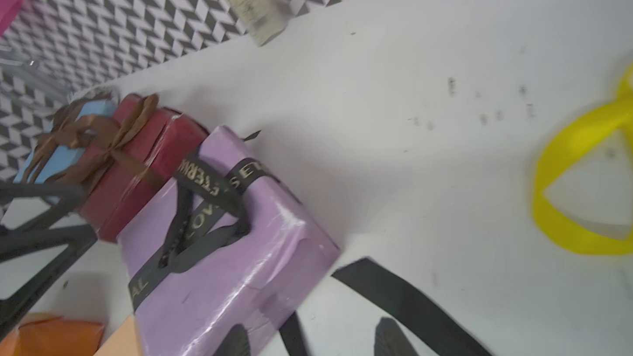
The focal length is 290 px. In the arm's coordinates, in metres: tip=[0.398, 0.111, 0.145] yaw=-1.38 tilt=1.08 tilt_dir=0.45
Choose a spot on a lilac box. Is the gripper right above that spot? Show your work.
Lilac box: pixel (247, 285)
Spot straight below the gripper: (380, 351)
Error right in the image ≈ -0.060 m
Error up in the image ≈ 0.030 m
Image right, in the arm's axes = (cos(yaw), sin(yaw)) = (cos(-1.38), sin(-1.38)) = (0.190, -0.982)
Image up, in the arm's axes = (-sin(yaw), cos(yaw)) = (0.982, 0.190)
Move = error right × image right + error up × image up = -0.060 × (0.190, -0.982) + 0.030 × (0.982, 0.190) = (0.018, 0.065) m
Target = tip + move = (0.398, 0.111) + (0.018, 0.065) = (0.416, 0.176) m
Length of the move = √(0.018² + 0.065²) = 0.067 m
Lined up (within 0.02 m)? 0.067 ≥ 0.02, so no
